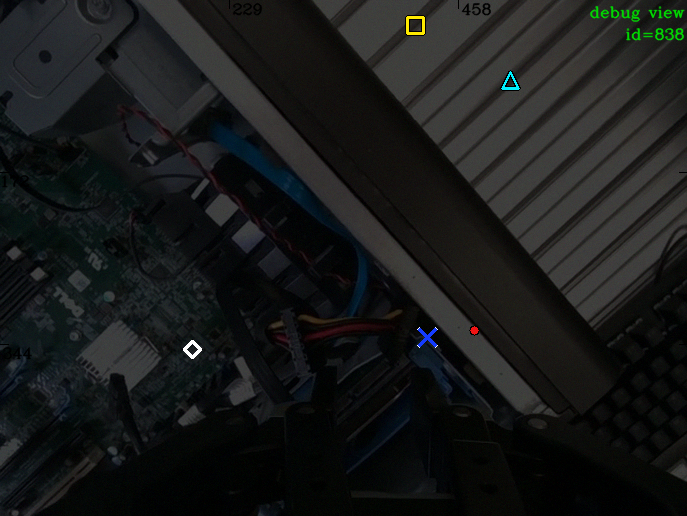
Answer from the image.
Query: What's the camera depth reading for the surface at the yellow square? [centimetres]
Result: 31.9 cm or so.
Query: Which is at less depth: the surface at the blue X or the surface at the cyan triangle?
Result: The surface at the blue X, I think.
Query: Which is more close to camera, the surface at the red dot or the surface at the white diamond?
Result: Closer: the surface at the red dot
